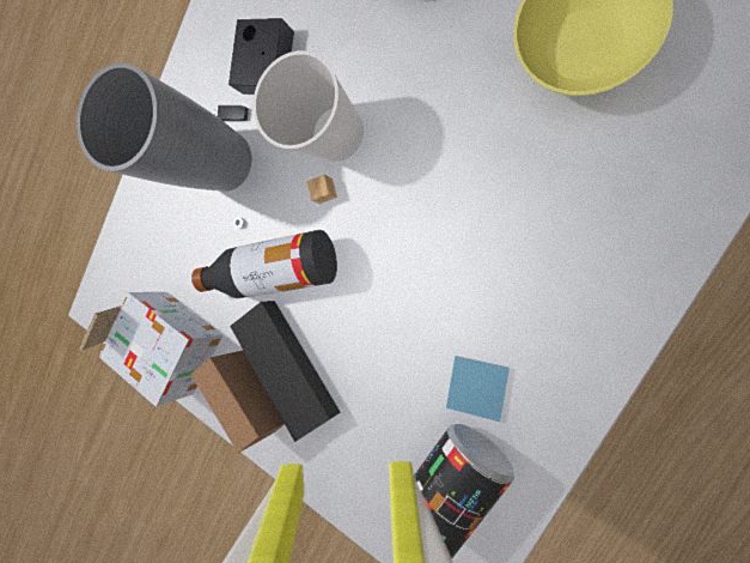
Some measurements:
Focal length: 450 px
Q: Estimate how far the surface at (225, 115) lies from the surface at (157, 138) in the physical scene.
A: 17 cm.
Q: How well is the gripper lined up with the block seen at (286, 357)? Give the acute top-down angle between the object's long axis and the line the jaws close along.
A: 57 degrees.
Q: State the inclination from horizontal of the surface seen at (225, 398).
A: 1 degree.
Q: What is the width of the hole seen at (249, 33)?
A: 2 cm.
